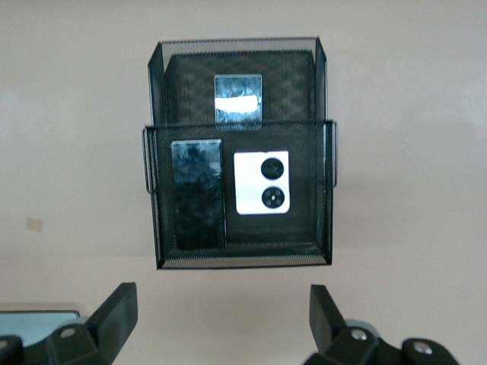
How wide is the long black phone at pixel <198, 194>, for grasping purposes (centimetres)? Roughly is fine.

7 cm

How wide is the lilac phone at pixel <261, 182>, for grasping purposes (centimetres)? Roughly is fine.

8 cm

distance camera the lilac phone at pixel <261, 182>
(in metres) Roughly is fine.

0.41 m

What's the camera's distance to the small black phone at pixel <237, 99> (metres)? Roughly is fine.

0.46 m

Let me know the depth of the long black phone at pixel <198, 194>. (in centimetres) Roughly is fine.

42 cm

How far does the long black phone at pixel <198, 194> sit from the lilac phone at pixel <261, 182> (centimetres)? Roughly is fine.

9 cm

